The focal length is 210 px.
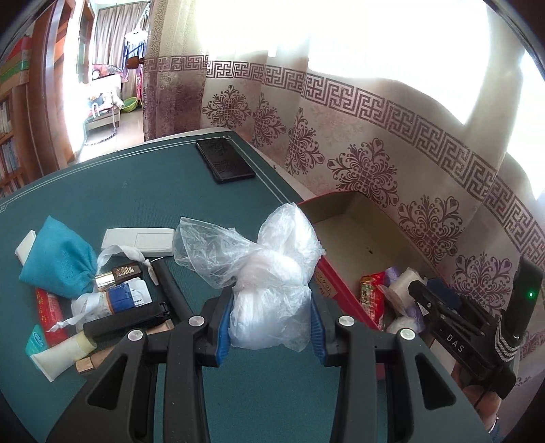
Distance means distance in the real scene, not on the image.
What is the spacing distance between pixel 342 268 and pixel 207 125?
0.496 m

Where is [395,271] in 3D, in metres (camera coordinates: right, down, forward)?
(0.181, 0.062, 0.257)

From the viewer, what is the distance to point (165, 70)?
38.6 cm

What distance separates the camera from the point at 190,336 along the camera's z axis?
0.066m

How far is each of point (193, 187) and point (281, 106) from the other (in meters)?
0.252

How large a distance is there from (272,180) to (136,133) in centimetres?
294.2

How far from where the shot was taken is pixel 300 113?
1.097 feet

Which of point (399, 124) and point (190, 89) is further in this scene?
point (190, 89)

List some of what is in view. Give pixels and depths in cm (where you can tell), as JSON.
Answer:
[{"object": "black phone", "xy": [225, 160], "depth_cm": 38.9}, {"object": "knotted clear plastic bag", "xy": [269, 273]}, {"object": "red box", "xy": [341, 290], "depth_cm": 19.4}]

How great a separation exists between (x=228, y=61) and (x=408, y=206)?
1.652 ft

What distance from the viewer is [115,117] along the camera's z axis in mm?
2229

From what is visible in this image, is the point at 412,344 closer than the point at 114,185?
Yes

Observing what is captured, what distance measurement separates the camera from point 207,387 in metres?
0.148

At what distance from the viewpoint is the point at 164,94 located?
437 millimetres

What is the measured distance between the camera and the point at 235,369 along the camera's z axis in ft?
0.552

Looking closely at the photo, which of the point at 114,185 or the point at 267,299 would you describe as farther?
the point at 114,185

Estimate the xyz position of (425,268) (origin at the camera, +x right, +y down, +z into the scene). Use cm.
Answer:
(24.6, 6.3, 25.9)

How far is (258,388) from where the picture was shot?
0.518ft
